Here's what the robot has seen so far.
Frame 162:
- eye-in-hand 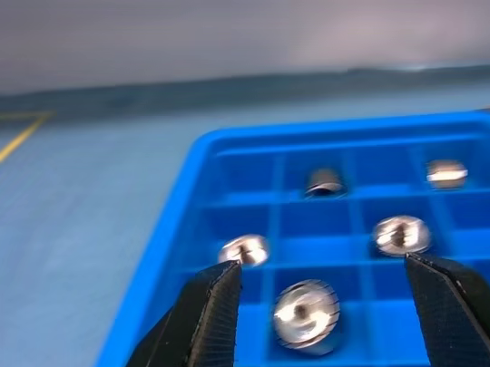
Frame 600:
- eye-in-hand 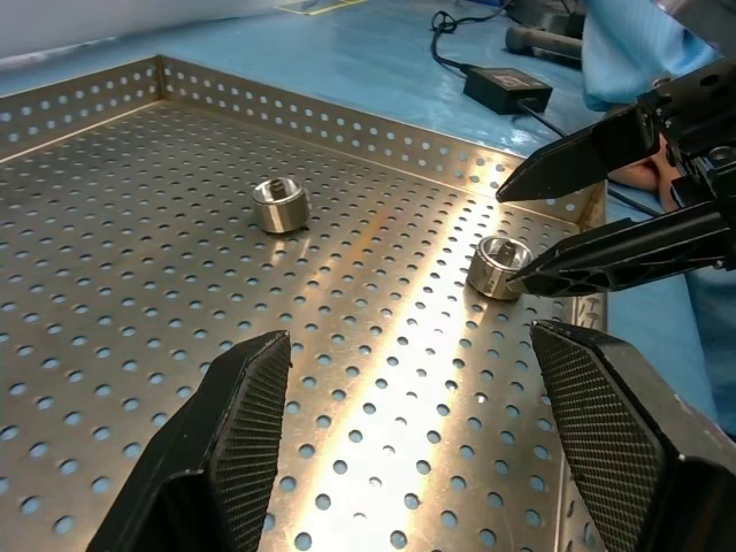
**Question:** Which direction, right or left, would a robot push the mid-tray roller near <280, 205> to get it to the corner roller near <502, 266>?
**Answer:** right

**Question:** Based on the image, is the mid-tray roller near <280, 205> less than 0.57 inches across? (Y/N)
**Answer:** N

